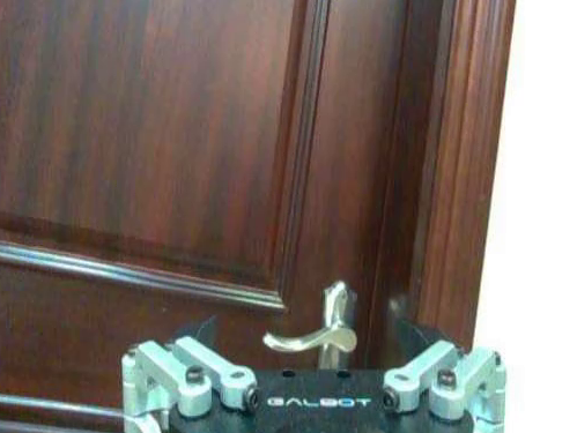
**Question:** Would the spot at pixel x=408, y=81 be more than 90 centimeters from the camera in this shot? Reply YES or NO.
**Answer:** NO

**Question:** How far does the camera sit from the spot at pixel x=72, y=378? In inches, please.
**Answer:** 18.4

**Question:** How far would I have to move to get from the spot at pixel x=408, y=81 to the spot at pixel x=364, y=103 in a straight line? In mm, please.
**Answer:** 60

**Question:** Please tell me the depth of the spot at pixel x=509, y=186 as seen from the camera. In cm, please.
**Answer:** 44.2

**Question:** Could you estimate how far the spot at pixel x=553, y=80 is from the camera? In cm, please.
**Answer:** 44.6

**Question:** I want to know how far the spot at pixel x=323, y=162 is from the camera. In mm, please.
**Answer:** 504

